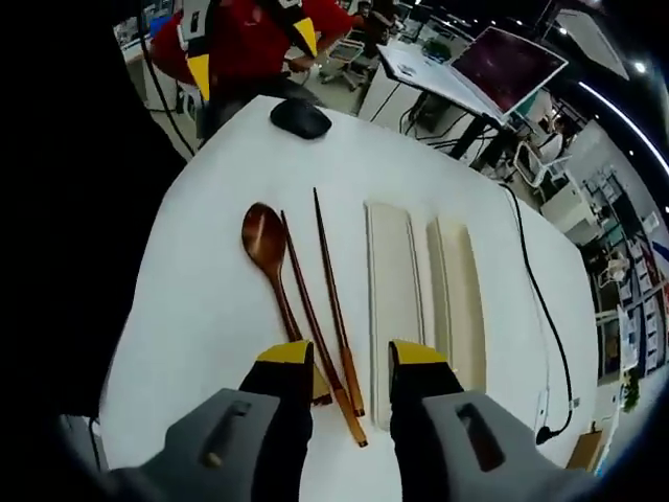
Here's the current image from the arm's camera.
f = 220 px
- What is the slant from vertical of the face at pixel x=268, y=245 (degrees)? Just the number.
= 72
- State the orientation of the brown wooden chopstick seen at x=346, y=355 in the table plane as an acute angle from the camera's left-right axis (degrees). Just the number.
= 76
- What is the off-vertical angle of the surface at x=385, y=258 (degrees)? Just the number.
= 90
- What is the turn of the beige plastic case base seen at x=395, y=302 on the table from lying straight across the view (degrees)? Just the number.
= 88
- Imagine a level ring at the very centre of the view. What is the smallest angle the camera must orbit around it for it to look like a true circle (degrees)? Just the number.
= 31
